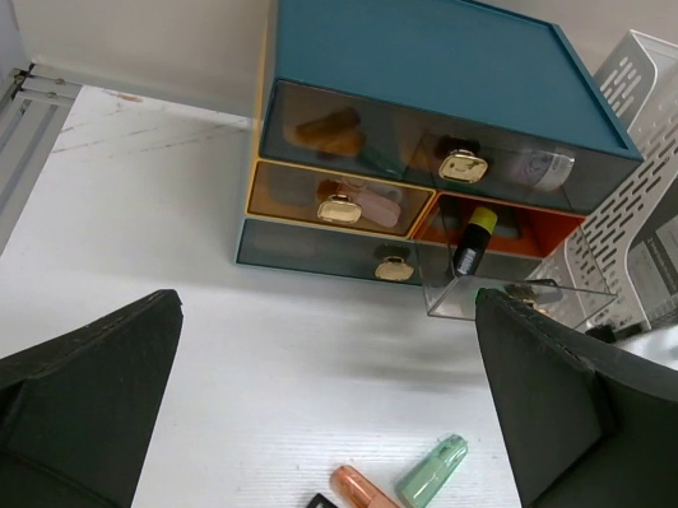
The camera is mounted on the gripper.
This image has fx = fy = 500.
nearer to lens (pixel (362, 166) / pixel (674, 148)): pixel (362, 166)
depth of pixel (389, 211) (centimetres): 46.4
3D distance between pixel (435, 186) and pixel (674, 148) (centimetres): 29.5
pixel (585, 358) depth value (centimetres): 8.9
